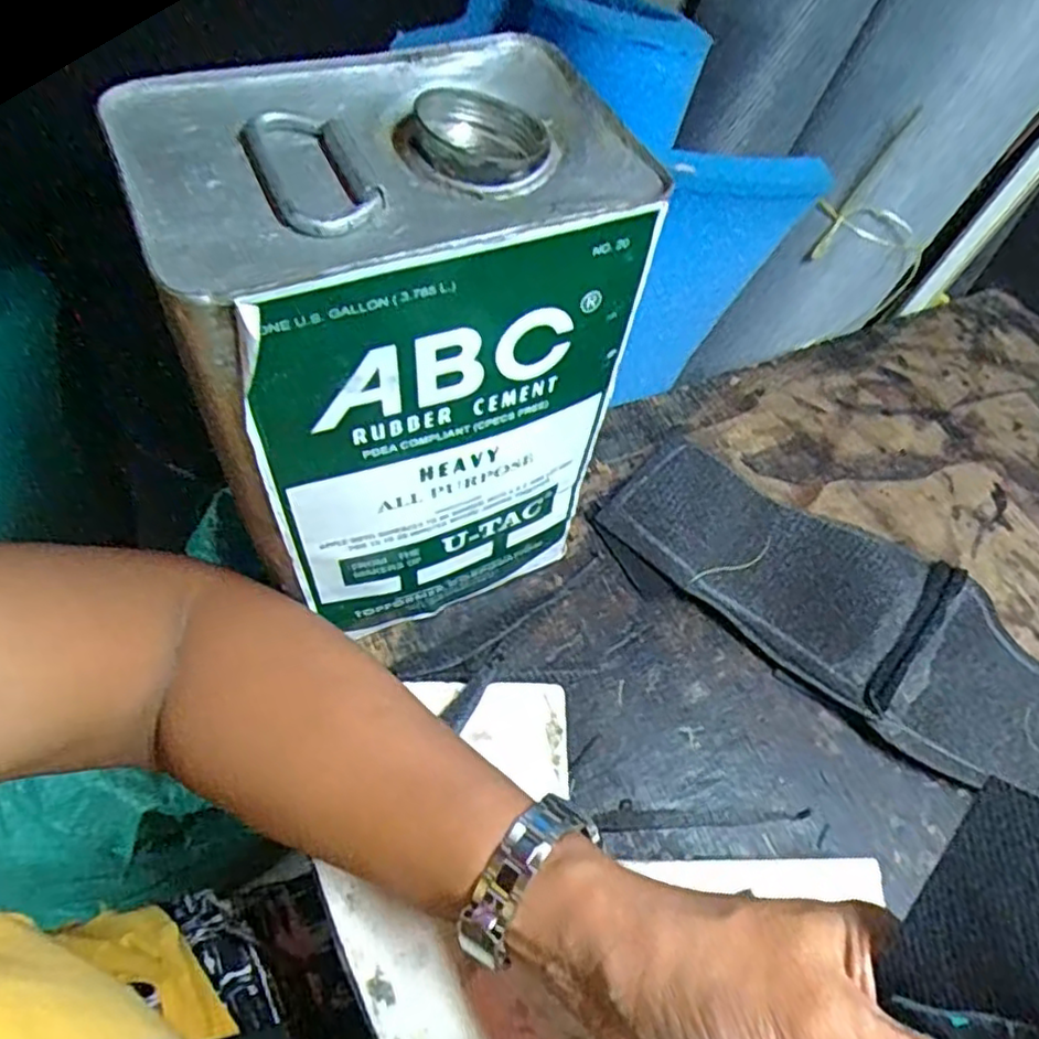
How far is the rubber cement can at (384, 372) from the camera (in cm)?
30.4
